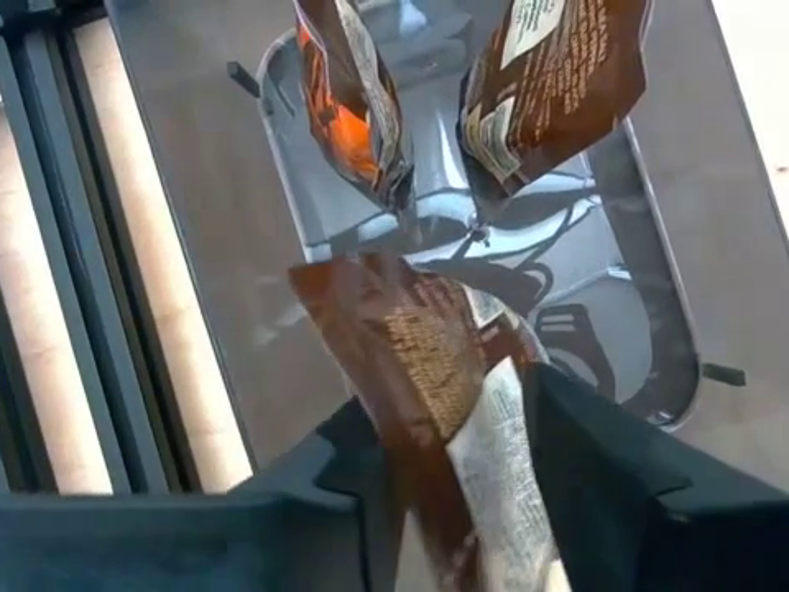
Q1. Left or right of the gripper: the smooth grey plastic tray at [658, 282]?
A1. right

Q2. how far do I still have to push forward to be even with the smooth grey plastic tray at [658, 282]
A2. approximately 8.1cm

